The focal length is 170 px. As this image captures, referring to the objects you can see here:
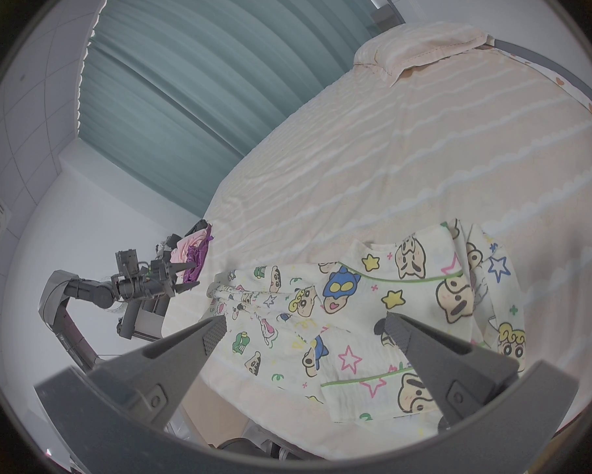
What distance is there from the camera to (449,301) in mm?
101

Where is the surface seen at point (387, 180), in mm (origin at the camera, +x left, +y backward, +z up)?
(-142, -236, 88)

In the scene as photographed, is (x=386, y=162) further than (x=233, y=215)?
No

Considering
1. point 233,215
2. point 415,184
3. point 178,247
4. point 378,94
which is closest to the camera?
point 415,184

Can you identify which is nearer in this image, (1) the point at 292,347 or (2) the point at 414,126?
(1) the point at 292,347

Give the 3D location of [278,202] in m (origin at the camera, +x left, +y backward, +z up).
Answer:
(0.047, -0.455, 0.094)

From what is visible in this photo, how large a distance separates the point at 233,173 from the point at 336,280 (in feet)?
4.457

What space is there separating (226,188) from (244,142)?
659mm

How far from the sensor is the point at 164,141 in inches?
57.01

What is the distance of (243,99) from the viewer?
1.163 metres

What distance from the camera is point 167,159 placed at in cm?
166.1

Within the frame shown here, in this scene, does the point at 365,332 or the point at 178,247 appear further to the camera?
the point at 178,247

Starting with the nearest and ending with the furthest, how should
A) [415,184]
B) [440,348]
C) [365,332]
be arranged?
[440,348] → [365,332] → [415,184]

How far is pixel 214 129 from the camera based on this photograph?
1.403 metres

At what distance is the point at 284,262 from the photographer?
319 mm

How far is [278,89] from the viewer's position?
1091 millimetres

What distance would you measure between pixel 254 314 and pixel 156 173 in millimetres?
2614

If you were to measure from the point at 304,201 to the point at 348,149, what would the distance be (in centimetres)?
15.8

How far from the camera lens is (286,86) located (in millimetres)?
1069

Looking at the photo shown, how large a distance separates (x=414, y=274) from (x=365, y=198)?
150 mm

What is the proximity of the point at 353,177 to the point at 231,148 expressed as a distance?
1718 mm

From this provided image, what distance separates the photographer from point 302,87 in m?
1.063

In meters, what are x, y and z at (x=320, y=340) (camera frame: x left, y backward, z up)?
(-0.026, -0.167, -0.113)
